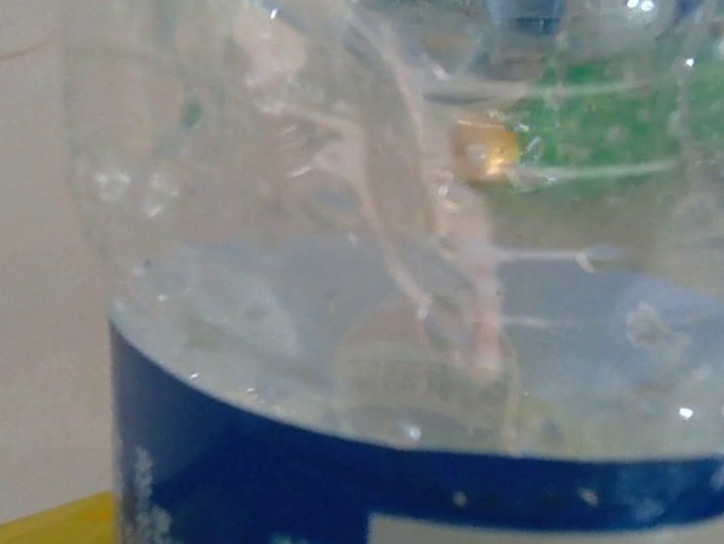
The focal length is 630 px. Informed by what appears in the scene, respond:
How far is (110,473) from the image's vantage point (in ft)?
0.68

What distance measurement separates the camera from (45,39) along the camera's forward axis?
25.8cm

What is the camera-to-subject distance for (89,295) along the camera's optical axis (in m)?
0.23

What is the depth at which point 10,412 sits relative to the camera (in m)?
0.20

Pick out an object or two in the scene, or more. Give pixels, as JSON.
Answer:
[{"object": "blue-labelled bottle", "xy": [449, 531]}]

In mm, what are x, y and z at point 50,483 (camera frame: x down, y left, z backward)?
(68, 99, -202)

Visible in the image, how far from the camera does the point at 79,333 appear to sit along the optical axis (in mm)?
220

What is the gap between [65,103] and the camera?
0.25m

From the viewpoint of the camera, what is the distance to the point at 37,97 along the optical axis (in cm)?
24.8

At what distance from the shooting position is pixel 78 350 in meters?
0.22
